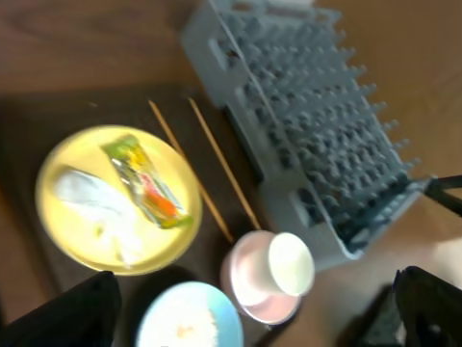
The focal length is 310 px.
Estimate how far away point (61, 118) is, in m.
0.38
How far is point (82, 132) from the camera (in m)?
0.39
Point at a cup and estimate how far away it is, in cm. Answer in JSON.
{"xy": [289, 262], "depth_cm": 40.0}
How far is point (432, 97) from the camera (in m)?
0.80
